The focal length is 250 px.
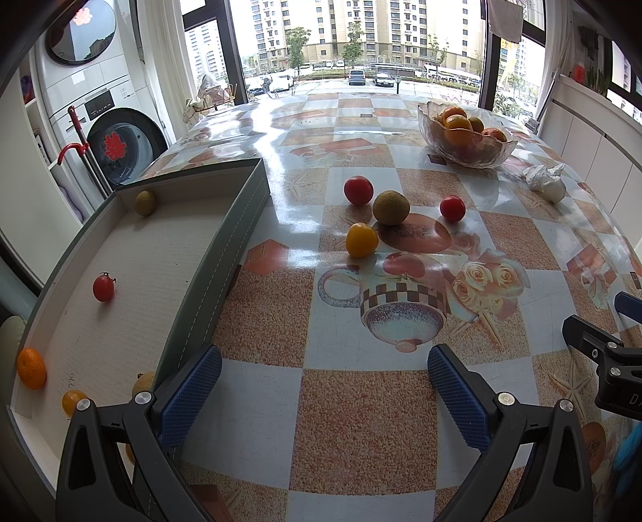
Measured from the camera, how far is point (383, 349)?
0.118 m

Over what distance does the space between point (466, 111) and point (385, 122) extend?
12.5cm

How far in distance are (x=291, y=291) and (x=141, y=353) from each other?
0.106 meters

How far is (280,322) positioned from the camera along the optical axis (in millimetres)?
132

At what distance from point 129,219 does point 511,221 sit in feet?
1.286

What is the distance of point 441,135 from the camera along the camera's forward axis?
0.208 m

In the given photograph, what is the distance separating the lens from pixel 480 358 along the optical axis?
0.349ft

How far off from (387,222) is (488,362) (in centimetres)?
11.0

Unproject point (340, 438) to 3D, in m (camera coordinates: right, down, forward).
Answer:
(0.007, 0.072, 0.092)

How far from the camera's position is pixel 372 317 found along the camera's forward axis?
0.130 metres

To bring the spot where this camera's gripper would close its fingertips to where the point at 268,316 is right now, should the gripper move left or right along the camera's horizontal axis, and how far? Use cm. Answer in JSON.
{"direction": "left", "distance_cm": 3.1}

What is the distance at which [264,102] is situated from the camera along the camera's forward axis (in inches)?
18.35

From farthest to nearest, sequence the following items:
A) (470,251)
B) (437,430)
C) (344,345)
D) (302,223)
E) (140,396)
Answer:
(302,223), (470,251), (344,345), (437,430), (140,396)

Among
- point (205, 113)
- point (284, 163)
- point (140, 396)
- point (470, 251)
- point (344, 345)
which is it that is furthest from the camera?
point (205, 113)

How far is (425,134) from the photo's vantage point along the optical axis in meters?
0.232

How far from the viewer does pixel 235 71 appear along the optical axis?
1.133 meters

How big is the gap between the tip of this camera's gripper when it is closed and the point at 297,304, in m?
0.025

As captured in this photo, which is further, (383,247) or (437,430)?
(383,247)

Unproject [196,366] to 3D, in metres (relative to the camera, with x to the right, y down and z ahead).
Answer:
(-0.052, 0.037, 0.087)

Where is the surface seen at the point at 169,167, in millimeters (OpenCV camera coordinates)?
(-231, -161, 295)

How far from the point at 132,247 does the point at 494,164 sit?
1.246 feet

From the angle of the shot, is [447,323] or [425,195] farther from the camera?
[425,195]

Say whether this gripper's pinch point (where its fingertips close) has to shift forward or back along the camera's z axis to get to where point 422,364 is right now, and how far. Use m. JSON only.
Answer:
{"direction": "back", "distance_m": 0.020}

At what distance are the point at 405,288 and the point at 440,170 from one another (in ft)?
0.513

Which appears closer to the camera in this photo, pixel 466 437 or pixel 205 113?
pixel 466 437

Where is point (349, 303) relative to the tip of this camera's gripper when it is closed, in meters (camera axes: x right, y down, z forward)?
(0.015, -0.019, 0.005)

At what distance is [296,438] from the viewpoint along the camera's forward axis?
94 millimetres
